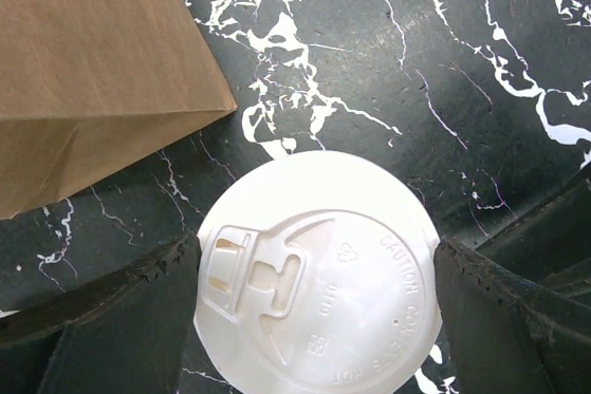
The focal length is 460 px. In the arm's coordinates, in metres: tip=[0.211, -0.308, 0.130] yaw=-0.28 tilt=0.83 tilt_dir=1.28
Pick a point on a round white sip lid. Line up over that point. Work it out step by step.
Round white sip lid: at (317, 314)
Spot straight below the gripper: (316, 245)
Gap right in the picture ≈ 0.000 m
Gap up in the picture ≈ -0.021 m
Picture right, in the arm's axes = (cos(yaw), sin(yaw)) = (cos(-0.28), sin(-0.28)) = (0.961, -0.276)
Picture up, in the arm's axes = (-sin(yaw), cos(yaw)) = (0.276, 0.961)
Move = gap right * picture right + gap up * picture up = 0.000 * (0.961, -0.276) + (-0.021) * (0.276, 0.961) = (-0.006, -0.020) m
Goal = tip + move = (0.211, -0.308) + (-0.006, -0.020) = (0.205, -0.328) m
Distance to move = sqrt((-0.006)^2 + (-0.020)^2) = 0.021 m
Already lined up (within 0.02 m)? 0.021 >= 0.02, so no
